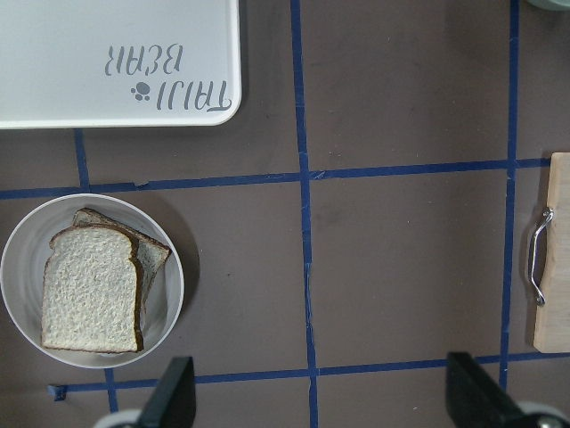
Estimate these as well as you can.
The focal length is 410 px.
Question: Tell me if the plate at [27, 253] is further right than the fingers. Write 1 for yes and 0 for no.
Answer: 0

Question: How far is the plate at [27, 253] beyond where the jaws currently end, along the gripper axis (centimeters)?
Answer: 29.7 cm

